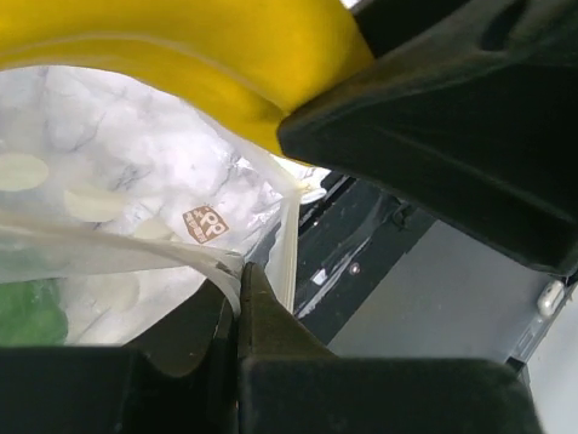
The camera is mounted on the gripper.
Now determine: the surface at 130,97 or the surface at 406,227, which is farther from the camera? The surface at 406,227.
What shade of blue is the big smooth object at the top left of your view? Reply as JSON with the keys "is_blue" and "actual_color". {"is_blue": false, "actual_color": "yellow"}
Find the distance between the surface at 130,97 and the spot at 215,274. 8.0 in.
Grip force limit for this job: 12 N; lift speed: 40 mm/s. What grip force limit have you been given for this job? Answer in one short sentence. My grip force limit is 12 N.
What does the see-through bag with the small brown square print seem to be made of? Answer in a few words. Thin, clear plastic
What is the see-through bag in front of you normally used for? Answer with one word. Storage
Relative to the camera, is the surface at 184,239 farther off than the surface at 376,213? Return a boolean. False
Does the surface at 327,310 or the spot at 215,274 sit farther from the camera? The surface at 327,310.
